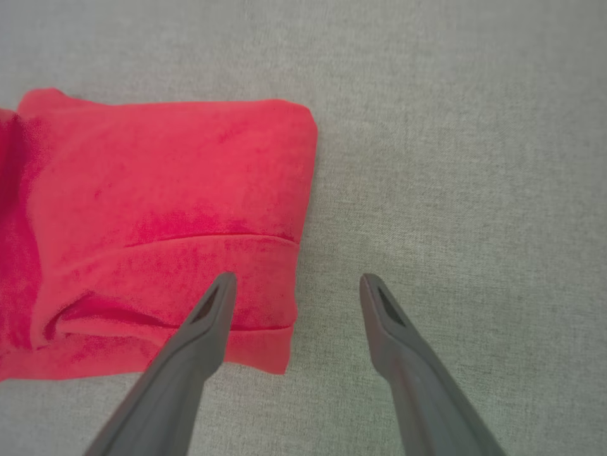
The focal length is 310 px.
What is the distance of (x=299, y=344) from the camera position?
170 millimetres

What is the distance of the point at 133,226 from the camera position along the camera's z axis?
14.7 centimetres

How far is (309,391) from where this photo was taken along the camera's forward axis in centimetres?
16.6

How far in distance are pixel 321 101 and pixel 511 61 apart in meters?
0.133

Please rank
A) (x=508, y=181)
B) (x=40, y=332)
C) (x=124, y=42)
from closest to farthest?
1. (x=40, y=332)
2. (x=508, y=181)
3. (x=124, y=42)

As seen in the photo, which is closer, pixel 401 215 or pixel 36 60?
pixel 401 215

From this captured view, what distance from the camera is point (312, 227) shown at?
0.181 m

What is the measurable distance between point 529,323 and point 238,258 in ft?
0.502

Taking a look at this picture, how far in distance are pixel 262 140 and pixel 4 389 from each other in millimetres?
219

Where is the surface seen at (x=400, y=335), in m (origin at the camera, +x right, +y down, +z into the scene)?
(0.024, 0.027, 0.080)

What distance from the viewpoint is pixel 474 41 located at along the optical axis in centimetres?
21.6

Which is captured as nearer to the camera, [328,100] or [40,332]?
[40,332]

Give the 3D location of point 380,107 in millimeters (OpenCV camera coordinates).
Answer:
(49, -77, 200)

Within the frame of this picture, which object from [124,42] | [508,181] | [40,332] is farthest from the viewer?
[124,42]

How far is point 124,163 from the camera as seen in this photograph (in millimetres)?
157

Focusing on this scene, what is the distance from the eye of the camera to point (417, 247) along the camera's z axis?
0.176m

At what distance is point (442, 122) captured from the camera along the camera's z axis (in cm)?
19.6

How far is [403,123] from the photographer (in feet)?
0.643

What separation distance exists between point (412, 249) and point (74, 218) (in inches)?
6.99

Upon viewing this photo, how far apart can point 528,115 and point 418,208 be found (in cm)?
9.7

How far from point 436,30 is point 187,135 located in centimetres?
19.0

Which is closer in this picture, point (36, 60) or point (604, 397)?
point (604, 397)

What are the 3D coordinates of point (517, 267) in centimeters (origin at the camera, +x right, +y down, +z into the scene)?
(11.5, 2.1, 17.0)
